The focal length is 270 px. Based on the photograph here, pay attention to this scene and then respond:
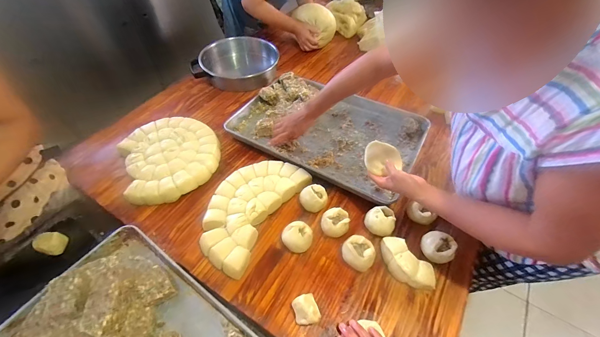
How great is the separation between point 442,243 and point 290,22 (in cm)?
111.0

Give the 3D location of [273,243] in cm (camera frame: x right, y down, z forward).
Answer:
(-6.7, 19.4, 69.8)

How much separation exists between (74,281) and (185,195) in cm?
30.9

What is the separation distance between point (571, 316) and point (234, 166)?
1.798 meters

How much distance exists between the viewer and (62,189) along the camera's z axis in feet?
2.656

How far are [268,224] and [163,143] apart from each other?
0.436m

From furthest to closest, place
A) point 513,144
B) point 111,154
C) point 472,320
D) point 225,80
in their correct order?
point 472,320 → point 225,80 → point 111,154 → point 513,144

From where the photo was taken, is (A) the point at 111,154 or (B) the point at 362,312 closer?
(B) the point at 362,312

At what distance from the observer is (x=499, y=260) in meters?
0.684

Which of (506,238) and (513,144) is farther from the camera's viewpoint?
(506,238)

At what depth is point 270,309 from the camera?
596 mm

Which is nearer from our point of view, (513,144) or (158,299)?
(513,144)

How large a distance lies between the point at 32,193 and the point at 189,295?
0.504m

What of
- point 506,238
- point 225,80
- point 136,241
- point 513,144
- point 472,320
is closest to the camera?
point 513,144

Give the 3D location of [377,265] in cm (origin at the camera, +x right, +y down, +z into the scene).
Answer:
(18.6, 23.5, 65.4)

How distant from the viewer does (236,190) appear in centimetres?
75.5

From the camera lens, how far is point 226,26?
148.3cm

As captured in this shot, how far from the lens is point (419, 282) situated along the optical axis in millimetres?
607

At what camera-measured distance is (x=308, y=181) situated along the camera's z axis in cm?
78.8

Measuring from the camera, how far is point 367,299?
62.0cm

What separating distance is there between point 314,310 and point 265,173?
387 millimetres

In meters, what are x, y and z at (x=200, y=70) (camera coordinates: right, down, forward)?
(-0.409, -0.401, 1.111)

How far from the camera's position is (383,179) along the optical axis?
0.635 metres
